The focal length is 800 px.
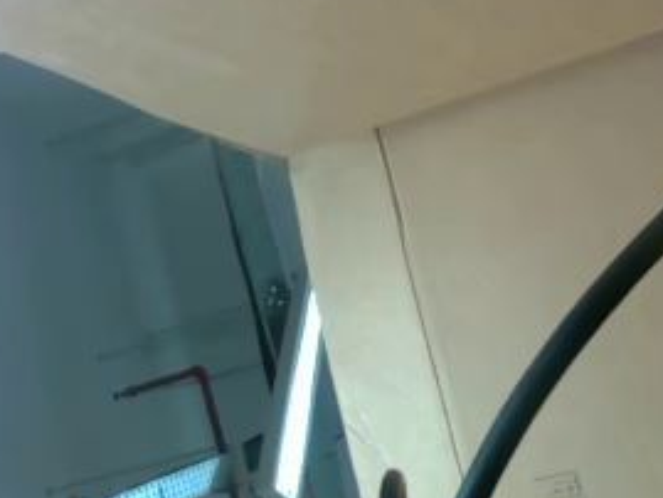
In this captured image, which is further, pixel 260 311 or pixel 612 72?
pixel 260 311

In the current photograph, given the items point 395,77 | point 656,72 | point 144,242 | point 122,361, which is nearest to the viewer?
point 395,77

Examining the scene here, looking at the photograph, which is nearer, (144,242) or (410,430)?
(410,430)

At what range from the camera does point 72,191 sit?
3071 millimetres

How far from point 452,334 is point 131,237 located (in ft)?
8.270

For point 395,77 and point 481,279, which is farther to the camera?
point 481,279

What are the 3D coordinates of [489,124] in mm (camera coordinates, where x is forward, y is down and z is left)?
(837, -131, -168)

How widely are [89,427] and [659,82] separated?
7.896 feet

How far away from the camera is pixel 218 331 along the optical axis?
3142 mm

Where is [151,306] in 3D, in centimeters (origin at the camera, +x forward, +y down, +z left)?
(314.5, 22.4, 66.3)

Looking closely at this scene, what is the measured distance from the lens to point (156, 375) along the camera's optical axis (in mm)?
3052

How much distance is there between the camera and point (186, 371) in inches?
123.48

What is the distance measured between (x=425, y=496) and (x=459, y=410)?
9.8 cm

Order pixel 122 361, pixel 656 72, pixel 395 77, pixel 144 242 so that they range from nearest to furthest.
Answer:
1. pixel 395 77
2. pixel 656 72
3. pixel 122 361
4. pixel 144 242

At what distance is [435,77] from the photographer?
74.8 cm

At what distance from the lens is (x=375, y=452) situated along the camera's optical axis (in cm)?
84.2

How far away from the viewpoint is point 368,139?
861mm

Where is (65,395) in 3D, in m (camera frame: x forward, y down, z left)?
(2.752, 0.486, 0.859)

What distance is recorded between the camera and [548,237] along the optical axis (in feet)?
2.681

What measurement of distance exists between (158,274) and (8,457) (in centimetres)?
90.6

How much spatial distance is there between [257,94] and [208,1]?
15.5 centimetres

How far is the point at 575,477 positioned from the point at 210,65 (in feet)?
1.825

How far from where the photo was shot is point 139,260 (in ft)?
10.421
